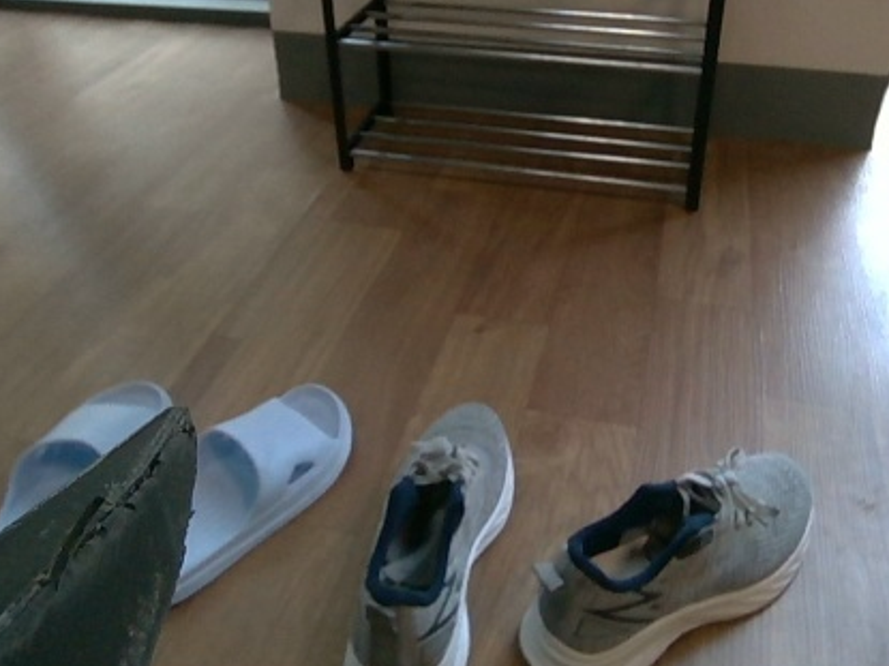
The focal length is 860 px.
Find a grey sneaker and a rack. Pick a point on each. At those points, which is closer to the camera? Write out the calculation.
Grey sneaker: pixel (701, 547), depth ≈ 57.8 cm
Rack: pixel (562, 148), depth ≈ 127.4 cm
Comparison: 57.8 < 127.4
Closer to the camera: grey sneaker
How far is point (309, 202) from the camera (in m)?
1.143
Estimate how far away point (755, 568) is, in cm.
60.1
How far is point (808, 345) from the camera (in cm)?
88.3
